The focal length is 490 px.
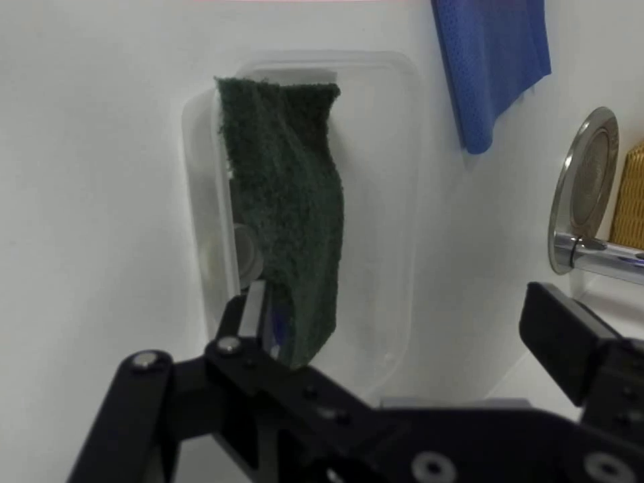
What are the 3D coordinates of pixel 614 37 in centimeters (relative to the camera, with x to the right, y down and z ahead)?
(31.0, -21.7, 52.8)

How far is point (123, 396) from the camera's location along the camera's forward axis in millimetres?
94

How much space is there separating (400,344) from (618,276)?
331 mm

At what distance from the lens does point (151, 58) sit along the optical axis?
192mm

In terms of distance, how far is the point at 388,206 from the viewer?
318mm

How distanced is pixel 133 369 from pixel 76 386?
4.85 inches

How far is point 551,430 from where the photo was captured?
9.4 cm

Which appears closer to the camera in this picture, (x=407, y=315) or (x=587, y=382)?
(x=587, y=382)

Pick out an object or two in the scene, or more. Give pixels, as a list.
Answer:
- clear plastic tub (379,200)

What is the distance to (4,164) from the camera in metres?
0.166

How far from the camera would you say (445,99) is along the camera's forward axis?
333 mm

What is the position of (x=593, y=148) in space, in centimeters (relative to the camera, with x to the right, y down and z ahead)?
(30.1, -10.3, 55.1)

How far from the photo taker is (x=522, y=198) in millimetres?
456

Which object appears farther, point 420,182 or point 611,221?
point 611,221

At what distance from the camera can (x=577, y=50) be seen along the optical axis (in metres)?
0.469

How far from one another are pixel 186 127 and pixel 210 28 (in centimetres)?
4.3

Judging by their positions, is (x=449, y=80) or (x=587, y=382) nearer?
(x=587, y=382)

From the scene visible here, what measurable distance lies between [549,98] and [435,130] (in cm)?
18.2
